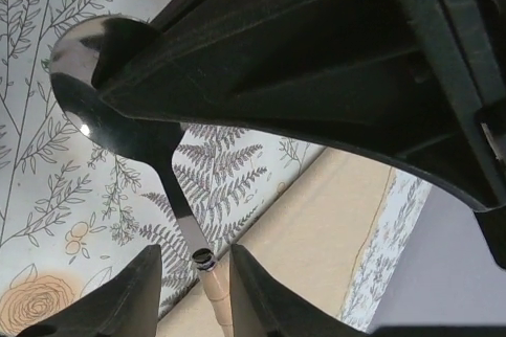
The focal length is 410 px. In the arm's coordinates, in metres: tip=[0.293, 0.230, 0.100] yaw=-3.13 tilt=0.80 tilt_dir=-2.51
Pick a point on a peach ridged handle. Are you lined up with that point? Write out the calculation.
Peach ridged handle: at (214, 279)
Where the gripper would land if lowered straight down: (187, 244)
Error right in the image ≈ 0.006 m
Error up in the image ≈ -0.015 m
Image right, in the arm's axes = (cos(yaw), sin(yaw)) = (cos(-3.13), sin(-3.13)) = (-1.000, -0.012)
Image up, in the arm's axes = (-sin(yaw), cos(yaw)) = (0.012, -1.000)
Move = error right * image right + error up * image up = 0.006 * (-1.000, -0.012) + (-0.015) * (0.012, -1.000) = (-0.006, 0.015) m
Goal = tip + move = (0.293, 0.230) + (-0.006, 0.015) = (0.287, 0.245) m
Length of the move = sqrt((-0.006)^2 + 0.015^2) = 0.016 m
Lined up (within 0.02 m)? 0.016 < 0.02, so yes
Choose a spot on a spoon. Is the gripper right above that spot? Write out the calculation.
Spoon: at (100, 44)
Where the gripper would land if lowered straight down: (187, 244)
Error right in the image ≈ -0.026 m
Error up in the image ≈ 0.070 m
Image right, in the arm's axes = (cos(yaw), sin(yaw)) = (cos(-3.13), sin(-3.13)) = (-1.000, -0.012)
Image up, in the arm's axes = (-sin(yaw), cos(yaw)) = (0.012, -1.000)
Move = error right * image right + error up * image up = -0.026 * (-1.000, -0.012) + 0.070 * (0.012, -1.000) = (0.027, -0.070) m
Goal = tip + move = (0.293, 0.230) + (0.027, -0.070) = (0.320, 0.160) m
Length of the move = sqrt(0.027^2 + (-0.070)^2) = 0.075 m
Lined up (within 0.02 m)? 0.075 >= 0.02, so no
